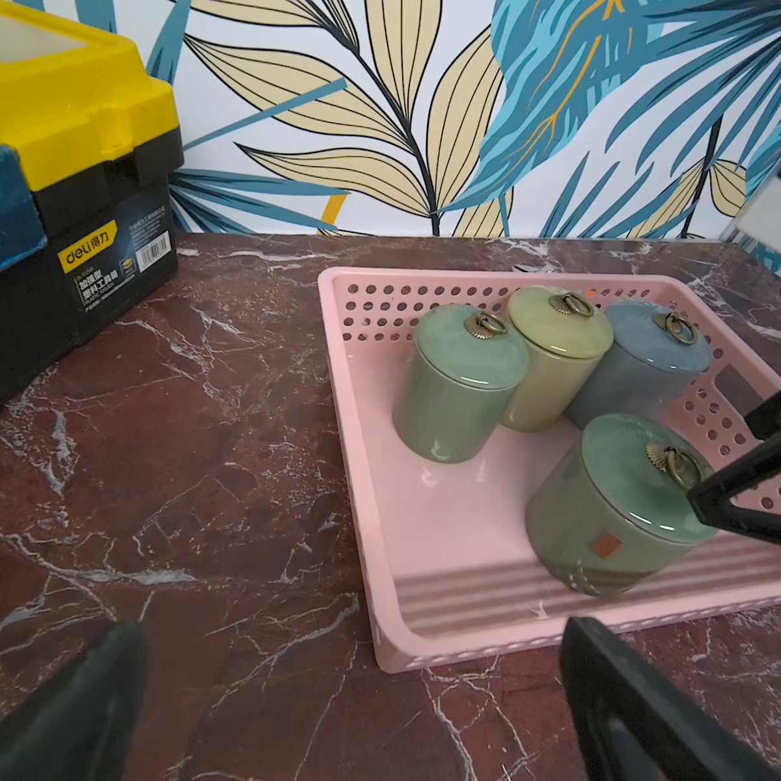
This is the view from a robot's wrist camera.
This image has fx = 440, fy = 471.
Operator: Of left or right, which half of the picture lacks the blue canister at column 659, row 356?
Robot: left
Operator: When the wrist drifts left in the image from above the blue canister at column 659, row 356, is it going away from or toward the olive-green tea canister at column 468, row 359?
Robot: toward
